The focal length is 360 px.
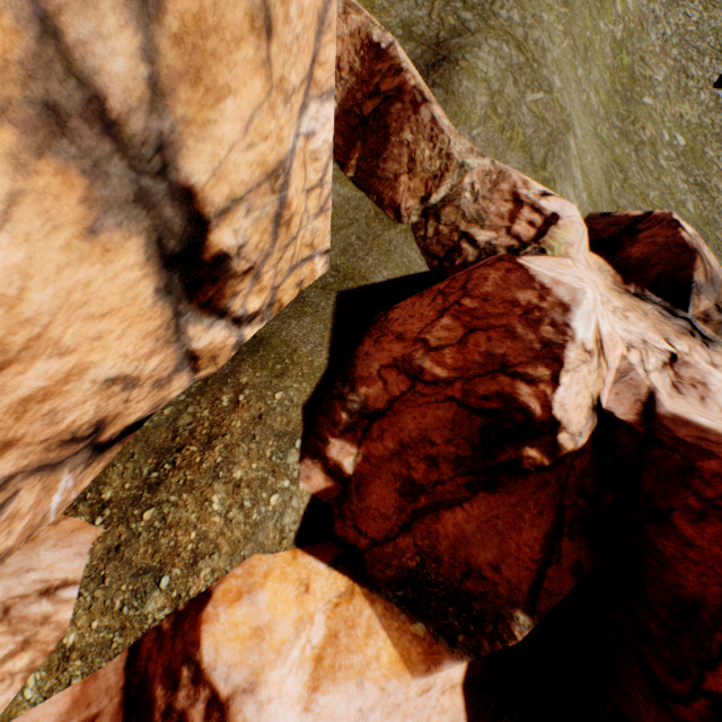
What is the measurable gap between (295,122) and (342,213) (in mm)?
6135

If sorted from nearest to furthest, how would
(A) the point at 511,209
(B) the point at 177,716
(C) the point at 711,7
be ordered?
(B) the point at 177,716 → (A) the point at 511,209 → (C) the point at 711,7

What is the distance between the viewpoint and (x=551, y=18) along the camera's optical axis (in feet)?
59.5

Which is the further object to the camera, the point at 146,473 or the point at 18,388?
the point at 146,473

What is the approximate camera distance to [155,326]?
5320mm

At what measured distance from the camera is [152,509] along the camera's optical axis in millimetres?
6586

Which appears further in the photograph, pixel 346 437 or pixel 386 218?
pixel 386 218

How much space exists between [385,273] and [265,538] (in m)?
7.54

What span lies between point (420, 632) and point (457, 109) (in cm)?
1606

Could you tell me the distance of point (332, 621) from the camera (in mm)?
6164

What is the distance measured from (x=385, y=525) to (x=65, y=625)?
5282 millimetres

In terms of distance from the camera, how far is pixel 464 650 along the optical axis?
591 centimetres

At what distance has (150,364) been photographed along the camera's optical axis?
231 inches

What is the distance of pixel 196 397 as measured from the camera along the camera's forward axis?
26.2 feet

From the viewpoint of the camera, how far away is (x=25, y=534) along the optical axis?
571cm

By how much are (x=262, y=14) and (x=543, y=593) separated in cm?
878

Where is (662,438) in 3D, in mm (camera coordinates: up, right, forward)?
(-1427, 5571, 6664)

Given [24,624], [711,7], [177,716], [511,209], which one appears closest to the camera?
[177,716]

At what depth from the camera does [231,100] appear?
157 inches

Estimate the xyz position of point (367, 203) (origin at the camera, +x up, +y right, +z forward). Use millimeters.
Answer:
(5122, 202, 11750)

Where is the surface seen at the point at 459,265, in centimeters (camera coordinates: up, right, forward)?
(292, 302, 1106)

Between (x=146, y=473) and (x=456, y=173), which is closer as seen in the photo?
(x=146, y=473)

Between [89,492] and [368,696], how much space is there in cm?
590
